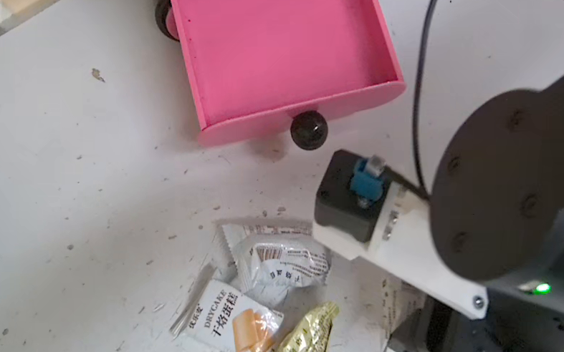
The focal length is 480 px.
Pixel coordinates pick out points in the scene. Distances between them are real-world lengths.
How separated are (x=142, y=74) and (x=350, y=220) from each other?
30.2cm

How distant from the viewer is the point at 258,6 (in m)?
0.43

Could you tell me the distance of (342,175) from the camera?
247mm

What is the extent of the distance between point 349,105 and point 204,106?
12.6cm

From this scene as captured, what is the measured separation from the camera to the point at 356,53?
432 mm

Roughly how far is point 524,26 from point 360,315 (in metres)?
0.37

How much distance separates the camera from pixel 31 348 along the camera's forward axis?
1.101 ft

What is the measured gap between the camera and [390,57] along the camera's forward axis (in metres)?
0.41

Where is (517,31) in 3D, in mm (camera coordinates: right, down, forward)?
(255, -148, 533)

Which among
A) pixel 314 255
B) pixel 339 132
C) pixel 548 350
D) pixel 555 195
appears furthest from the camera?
pixel 339 132

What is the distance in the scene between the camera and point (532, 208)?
0.13m

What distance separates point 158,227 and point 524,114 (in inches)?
12.16

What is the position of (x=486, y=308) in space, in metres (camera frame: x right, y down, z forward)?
(0.098, 0.060, 0.235)

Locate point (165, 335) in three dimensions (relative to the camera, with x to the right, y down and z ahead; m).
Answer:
(-0.086, 0.110, 0.349)

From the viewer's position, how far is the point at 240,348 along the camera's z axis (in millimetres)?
333

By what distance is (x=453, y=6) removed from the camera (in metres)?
0.54

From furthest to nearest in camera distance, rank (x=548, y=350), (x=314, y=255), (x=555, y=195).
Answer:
(x=314, y=255) > (x=548, y=350) > (x=555, y=195)

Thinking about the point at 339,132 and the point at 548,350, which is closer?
the point at 548,350

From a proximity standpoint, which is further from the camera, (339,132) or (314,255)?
(339,132)

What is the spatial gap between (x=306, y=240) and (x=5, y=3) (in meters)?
0.40

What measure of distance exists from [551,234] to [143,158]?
353 mm

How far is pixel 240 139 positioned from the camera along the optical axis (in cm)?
41.9
